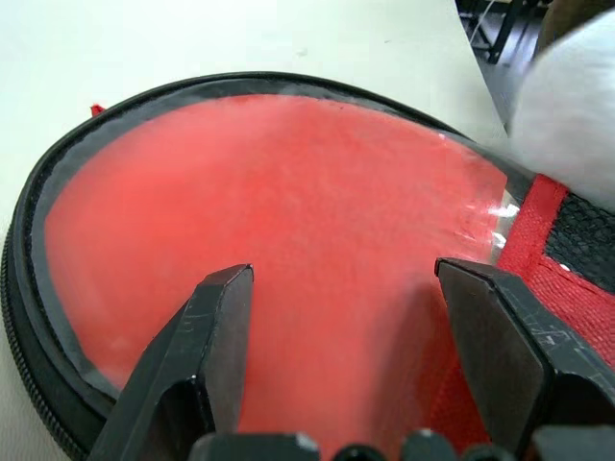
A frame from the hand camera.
Relative to the camera, the paddle near (287, 230) sits at a depth of 12.8 cm.
The picture puts the surface at (429, 385) at a depth of 9.6 cm.
The distance between the lens and the surface at (421, 136) is 16.2 cm.
From the viewpoint of this photo, the surface at (108, 362) is 8.9 cm away.
The camera sees the surface at (331, 214) at a depth of 13.3 cm.
The surface at (349, 242) appears at a camera distance of 12.5 cm.
